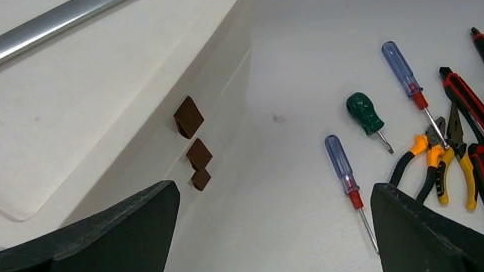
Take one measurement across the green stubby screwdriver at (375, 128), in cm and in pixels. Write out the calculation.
Physical size ≈ 9.7 cm
Edges: (351, 95), (393, 151)
Apparent size = √((393 - 351)² + (151 - 95)²) = 70 px
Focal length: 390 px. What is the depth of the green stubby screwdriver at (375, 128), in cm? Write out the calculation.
Distance = focal length · physical size / apparent size = 390 · 9.7 / 70 = 54.0 cm
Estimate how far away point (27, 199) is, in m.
0.225
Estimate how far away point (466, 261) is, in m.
0.074
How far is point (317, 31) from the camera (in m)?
0.603
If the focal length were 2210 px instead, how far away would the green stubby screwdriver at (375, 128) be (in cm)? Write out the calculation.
Distance = focal length · physical size / apparent size = 2210 · 9.7 / 70 = 306.2 cm
